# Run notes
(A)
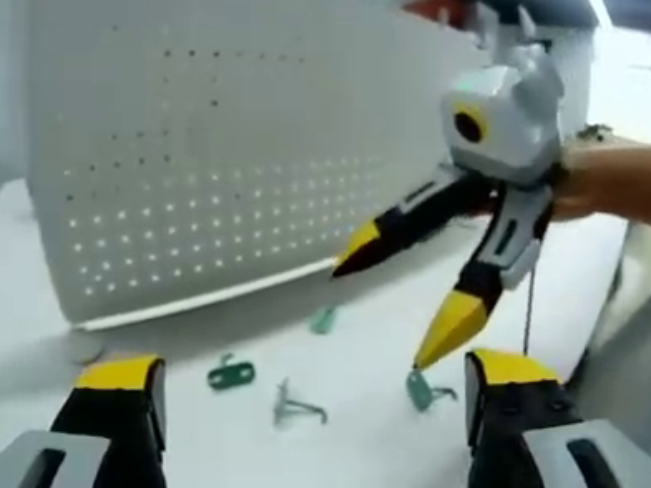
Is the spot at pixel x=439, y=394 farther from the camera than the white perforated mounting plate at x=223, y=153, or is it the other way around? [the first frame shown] The white perforated mounting plate at x=223, y=153
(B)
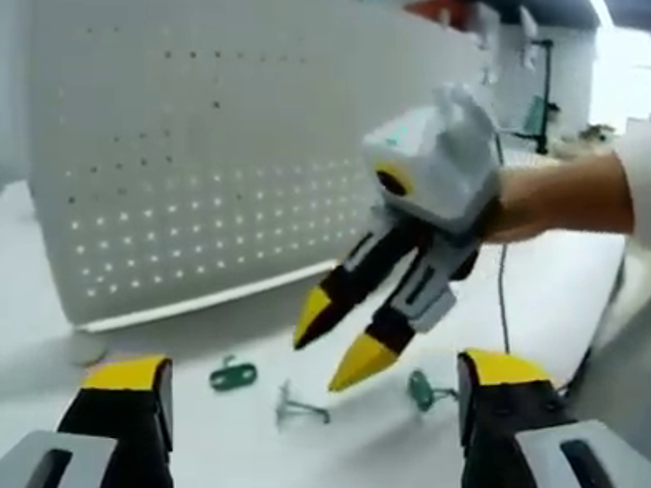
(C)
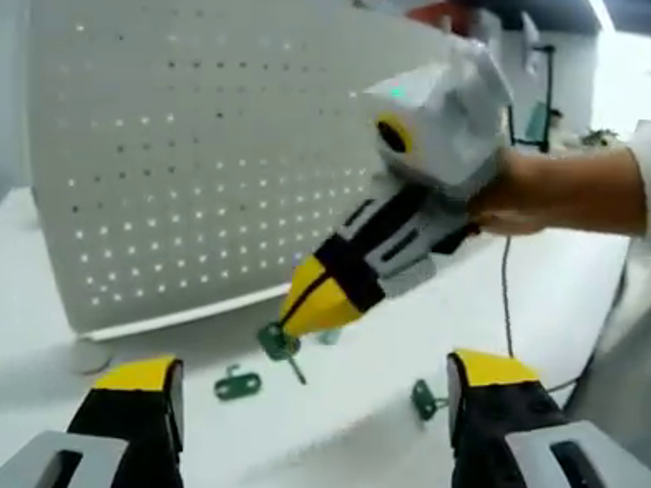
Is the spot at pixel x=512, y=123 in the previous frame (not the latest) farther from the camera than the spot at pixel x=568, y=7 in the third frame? Yes
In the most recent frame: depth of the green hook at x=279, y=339 8.7 inches
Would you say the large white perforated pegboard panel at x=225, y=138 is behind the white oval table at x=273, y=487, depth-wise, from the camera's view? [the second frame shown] Yes
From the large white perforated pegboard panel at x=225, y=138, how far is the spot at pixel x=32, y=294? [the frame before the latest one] 13.5 inches
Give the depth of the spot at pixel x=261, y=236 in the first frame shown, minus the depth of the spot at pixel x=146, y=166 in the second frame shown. 4.7 inches
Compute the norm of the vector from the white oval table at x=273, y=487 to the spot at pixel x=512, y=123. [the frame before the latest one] 223.7 inches
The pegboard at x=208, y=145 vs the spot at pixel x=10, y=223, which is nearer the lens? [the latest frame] The pegboard at x=208, y=145
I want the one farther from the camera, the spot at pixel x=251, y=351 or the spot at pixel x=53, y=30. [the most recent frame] The spot at pixel x=251, y=351
